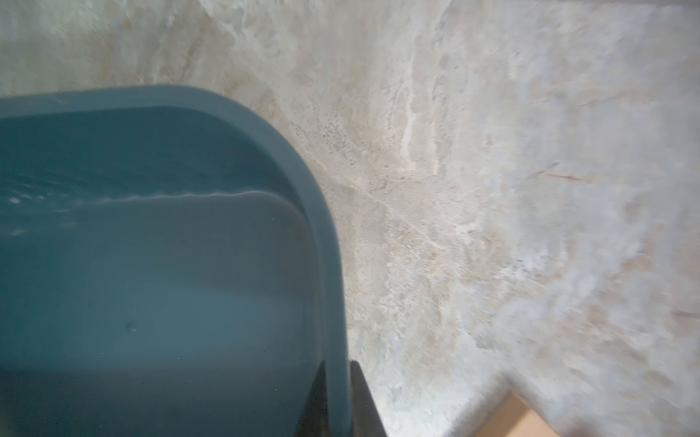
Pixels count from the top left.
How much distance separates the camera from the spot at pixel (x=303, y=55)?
5.3in

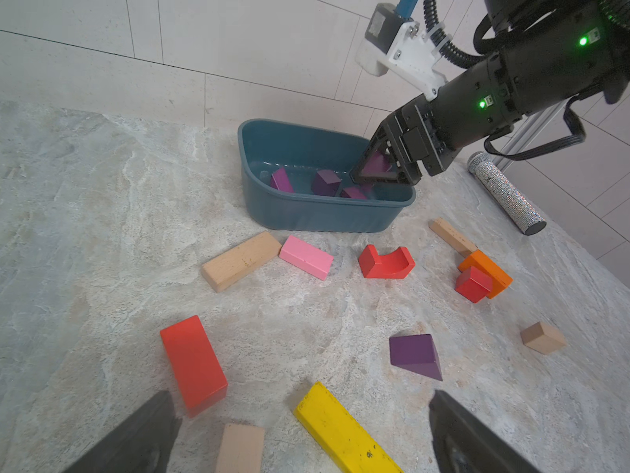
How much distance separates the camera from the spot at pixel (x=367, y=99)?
21.6in

